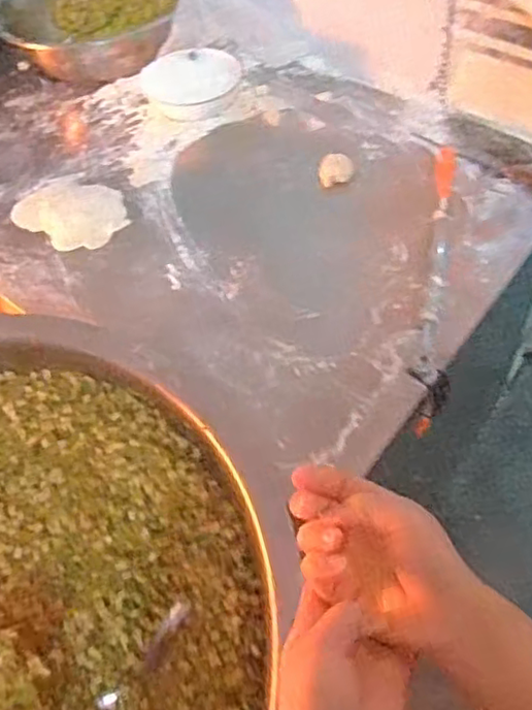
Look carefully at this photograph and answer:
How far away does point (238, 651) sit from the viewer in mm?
634

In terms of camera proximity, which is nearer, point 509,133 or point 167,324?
point 167,324

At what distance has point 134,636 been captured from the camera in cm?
71.8

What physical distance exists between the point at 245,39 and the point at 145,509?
894mm

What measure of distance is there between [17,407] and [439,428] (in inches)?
35.86

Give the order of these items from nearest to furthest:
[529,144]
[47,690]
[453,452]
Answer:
[47,690] → [529,144] → [453,452]

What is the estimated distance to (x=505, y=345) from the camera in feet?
4.631

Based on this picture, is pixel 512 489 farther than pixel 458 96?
Yes

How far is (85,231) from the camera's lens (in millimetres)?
954

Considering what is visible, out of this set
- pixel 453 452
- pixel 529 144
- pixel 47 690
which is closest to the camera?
pixel 47 690

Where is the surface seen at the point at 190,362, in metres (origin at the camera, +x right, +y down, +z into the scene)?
(-0.091, 0.007, 0.800)

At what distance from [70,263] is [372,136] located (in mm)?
510

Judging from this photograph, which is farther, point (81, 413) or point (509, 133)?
point (509, 133)

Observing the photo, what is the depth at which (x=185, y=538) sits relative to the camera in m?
0.692

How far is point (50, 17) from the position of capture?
1.304 meters

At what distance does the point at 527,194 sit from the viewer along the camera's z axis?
937mm

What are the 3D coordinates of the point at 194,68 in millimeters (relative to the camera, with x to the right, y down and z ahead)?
(-126, -504, 1111)

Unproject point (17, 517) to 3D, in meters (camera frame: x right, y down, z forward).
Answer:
(-0.276, 0.177, 0.759)

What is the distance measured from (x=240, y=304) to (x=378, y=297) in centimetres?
18.1

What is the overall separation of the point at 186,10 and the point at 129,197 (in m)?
0.392

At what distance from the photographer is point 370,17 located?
3.512 feet

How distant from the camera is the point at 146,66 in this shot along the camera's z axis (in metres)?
1.111

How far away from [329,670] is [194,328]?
1.707 ft
